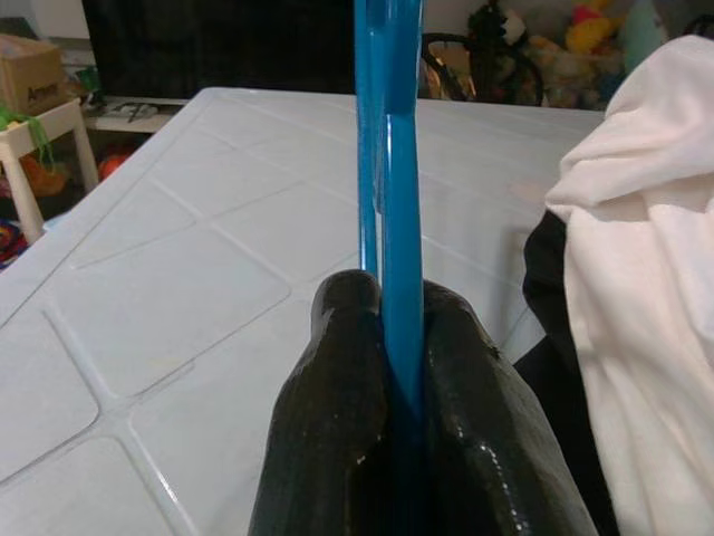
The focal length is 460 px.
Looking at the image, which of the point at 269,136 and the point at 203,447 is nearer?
the point at 203,447

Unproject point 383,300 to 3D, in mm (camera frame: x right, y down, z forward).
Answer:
(3, 6, 73)

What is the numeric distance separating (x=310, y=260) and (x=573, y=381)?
6.56 inches

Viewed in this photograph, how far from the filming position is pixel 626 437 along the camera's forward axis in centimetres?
16.0

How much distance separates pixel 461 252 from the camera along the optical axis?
0.319m

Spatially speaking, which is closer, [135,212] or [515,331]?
[515,331]

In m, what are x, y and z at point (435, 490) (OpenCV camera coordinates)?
(0.010, 0.030, 0.060)

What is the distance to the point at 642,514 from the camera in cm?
14.3

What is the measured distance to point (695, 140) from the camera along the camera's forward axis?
188 mm

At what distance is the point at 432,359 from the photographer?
0.067 meters

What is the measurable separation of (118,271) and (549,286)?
246 millimetres

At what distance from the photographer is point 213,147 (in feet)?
1.519

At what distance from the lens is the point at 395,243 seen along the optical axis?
0.074 metres

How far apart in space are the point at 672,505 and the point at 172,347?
0.663 feet

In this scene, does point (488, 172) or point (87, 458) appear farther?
point (488, 172)

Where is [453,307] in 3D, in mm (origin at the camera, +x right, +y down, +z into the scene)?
(15, 7, 75)

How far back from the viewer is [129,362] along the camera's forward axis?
0.677 feet

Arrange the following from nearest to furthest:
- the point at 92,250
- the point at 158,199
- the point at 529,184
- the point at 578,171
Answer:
the point at 578,171 → the point at 92,250 → the point at 158,199 → the point at 529,184

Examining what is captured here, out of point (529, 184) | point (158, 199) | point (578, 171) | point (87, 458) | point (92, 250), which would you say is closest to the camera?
point (87, 458)

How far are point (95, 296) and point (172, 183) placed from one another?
0.530ft

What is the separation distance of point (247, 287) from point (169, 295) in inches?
1.66

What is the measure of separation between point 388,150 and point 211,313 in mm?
187

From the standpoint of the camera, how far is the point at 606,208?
220mm
